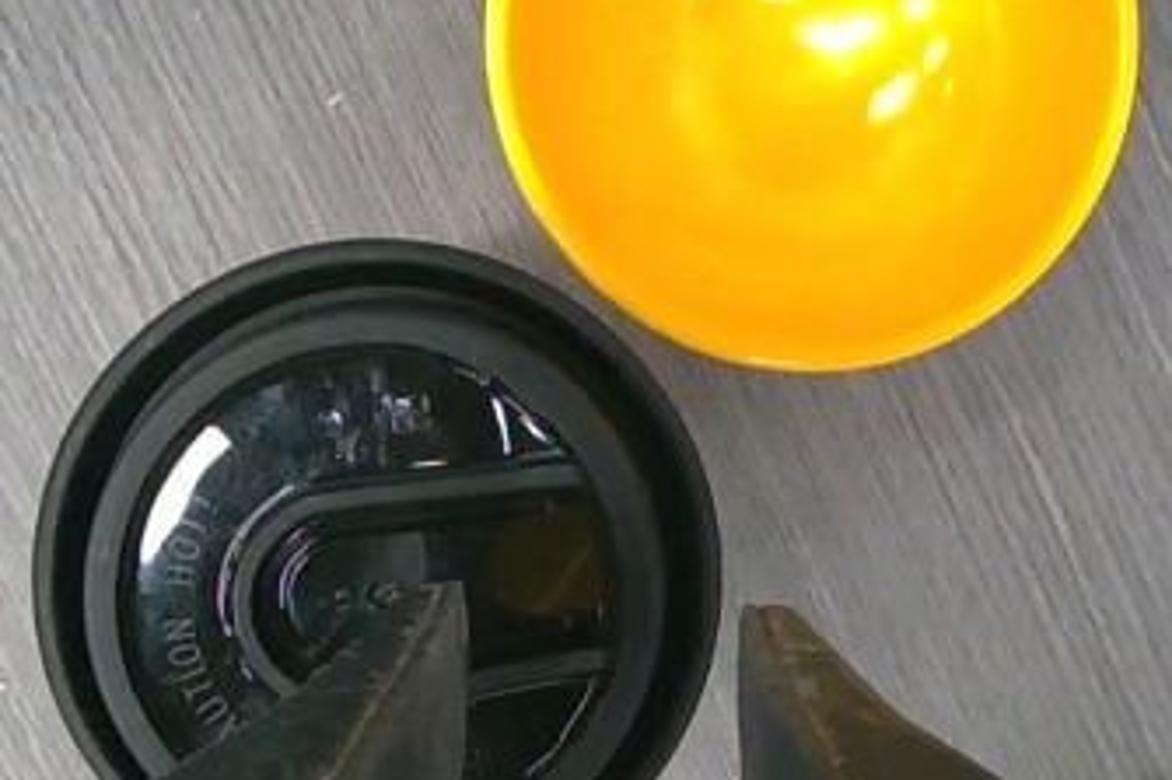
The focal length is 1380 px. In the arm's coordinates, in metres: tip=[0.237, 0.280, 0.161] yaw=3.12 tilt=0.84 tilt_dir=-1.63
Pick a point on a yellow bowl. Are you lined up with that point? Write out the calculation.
Yellow bowl: at (813, 15)
Where the gripper would land if lowered vertically: (590, 608)
Offset right in the image ≈ 0.045 m
Offset up in the image ≈ 0.102 m
Image right, in the arm's axes = (cos(yaw), sin(yaw)) = (cos(3.12), sin(3.12)) = (-1.000, 0.022)
Image up, in the arm's axes = (-sin(yaw), cos(yaw)) = (-0.022, -1.000)
Move = offset right × image right + offset up × image up = 0.045 × (-1.000, 0.022) + 0.102 × (-0.022, -1.000) = (-0.047, -0.101) m
New position = tip + move = (0.237, 0.280) + (-0.047, -0.101) = (0.190, 0.179) m
Length of the move = √((-0.047)² + (-0.101)²) = 0.111 m
Lined up (within 0.02 m)? 0.111 ≥ 0.02, so no
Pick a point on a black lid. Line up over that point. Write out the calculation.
Black lid: at (348, 424)
Where the gripper would land if lowered vertically: (590, 608)
Offset right in the image ≈ -0.028 m
Offset up in the image ≈ 0.022 m
Image right, in the arm's axes = (cos(yaw), sin(yaw)) = (cos(3.12), sin(3.12)) = (-1.000, 0.022)
Image up, in the arm's axes = (-sin(yaw), cos(yaw)) = (-0.022, -1.000)
Move = offset right × image right + offset up × image up = -0.028 × (-1.000, 0.022) + 0.022 × (-0.022, -1.000) = (0.028, -0.023) m
New position = tip + move = (0.237, 0.280) + (0.028, -0.023) = (0.265, 0.257) m
Length of the move = √(0.028² + (-0.023)²) = 0.036 m
Already lined up (within 0.02 m)? 0.036 ≥ 0.02, so no
